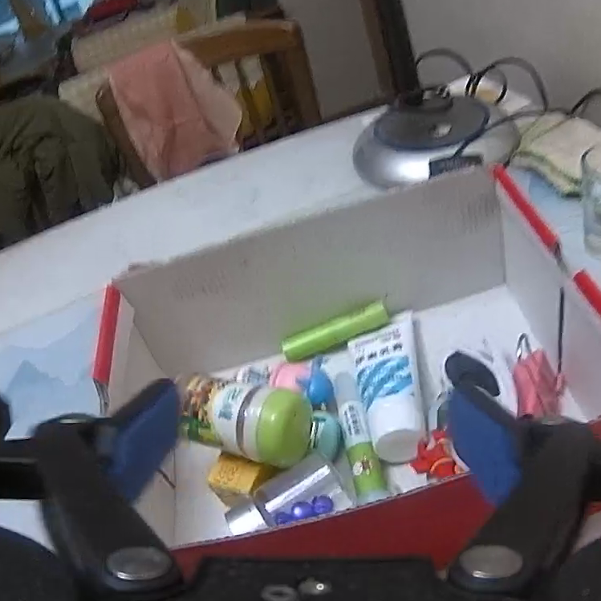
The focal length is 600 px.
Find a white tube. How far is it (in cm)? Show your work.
Position in the image: (385, 361)
Edges: (359, 393), (418, 385)
Size in pixels = √((418 − 359)² + (393 − 385)²) = 60 px
Real size ≈ 3.9 cm
Distance = focal length × real size / size in pixels = 600 × 3.9 / 60 = 39.0 cm
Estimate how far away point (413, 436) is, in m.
0.344
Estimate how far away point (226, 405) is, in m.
0.334
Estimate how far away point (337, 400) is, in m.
0.403
